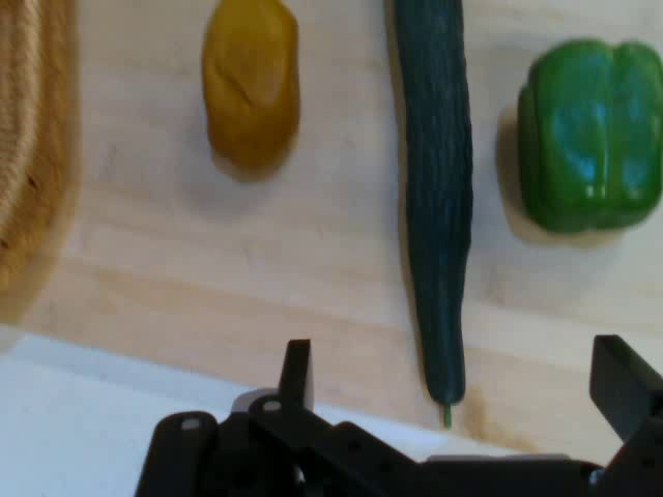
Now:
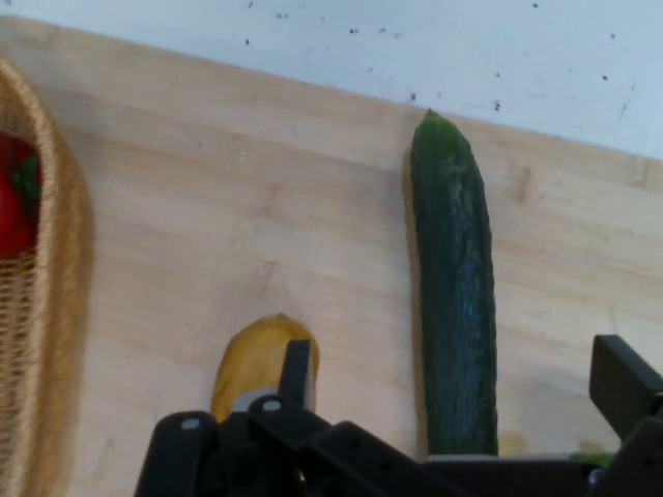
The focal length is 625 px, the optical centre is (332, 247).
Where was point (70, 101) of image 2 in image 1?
out of view
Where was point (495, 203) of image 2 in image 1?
out of view
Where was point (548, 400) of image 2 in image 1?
[517, 68]
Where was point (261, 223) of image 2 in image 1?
out of view
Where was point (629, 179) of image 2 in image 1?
out of view
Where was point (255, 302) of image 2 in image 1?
hidden
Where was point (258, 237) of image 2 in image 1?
out of view
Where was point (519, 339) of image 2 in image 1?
[489, 20]
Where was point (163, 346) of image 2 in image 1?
[157, 65]
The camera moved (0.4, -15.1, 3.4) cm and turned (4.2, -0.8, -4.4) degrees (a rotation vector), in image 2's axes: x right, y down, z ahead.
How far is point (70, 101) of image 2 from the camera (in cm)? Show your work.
Same point in image 1: out of view, so can't triangulate
Depth by eye ≈ 43.1 cm
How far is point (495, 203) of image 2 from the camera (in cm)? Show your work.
Same point in image 1: out of view, so can't triangulate
Depth by eye ≈ 37.7 cm
